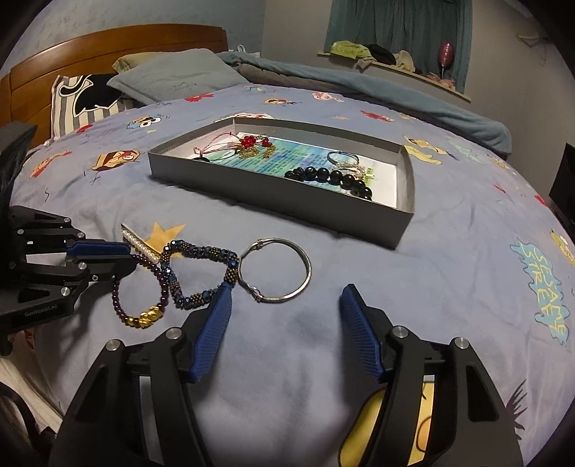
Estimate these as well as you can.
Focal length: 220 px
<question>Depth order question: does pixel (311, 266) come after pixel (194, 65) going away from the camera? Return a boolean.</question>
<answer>false</answer>
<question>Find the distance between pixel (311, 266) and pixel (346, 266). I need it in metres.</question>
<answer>0.023 meters</answer>
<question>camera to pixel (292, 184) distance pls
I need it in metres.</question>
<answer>0.162 meters</answer>
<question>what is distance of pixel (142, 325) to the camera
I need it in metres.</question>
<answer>0.112 meters</answer>
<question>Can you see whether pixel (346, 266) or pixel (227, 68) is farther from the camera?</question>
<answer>pixel (227, 68)</answer>
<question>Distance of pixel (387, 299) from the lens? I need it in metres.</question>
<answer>0.119 meters</answer>
